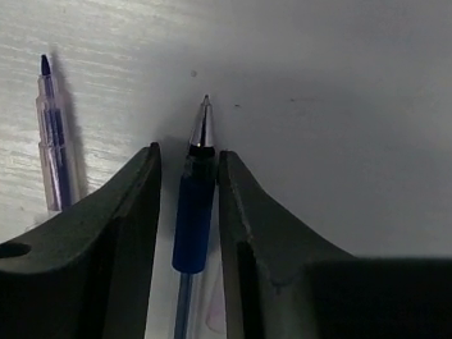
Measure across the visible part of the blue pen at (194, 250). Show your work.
Physical span ≈ 1.1 cm
Opposite edges: (172, 248), (207, 252)
Apparent span = √((207 - 172)² + (252 - 248)²) = 35 px
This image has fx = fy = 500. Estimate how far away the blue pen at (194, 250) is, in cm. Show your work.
Depth = focal length × physical span / apparent span = 500 × 1.1 / 35 = 15.7 cm
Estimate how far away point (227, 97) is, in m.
0.147
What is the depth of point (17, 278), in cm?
4.7
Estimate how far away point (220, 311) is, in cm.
16.4
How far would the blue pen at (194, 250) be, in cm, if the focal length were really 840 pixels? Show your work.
Depth = focal length × physical span / apparent span = 840 × 1.1 / 35 = 26.4 cm
